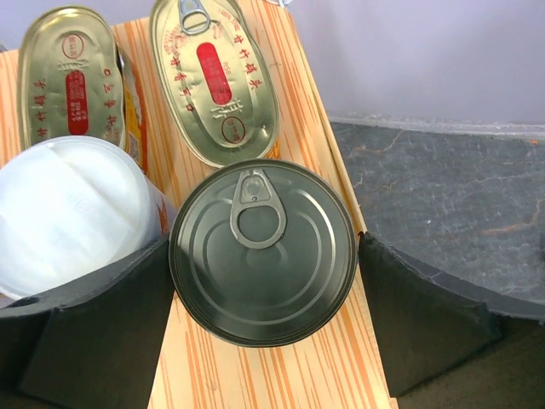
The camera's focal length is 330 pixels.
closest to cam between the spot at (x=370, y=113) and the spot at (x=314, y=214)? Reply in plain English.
Going with the spot at (x=314, y=214).
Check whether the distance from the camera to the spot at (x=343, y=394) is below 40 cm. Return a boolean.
true
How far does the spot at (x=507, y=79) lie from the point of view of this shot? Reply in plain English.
45.8 cm.
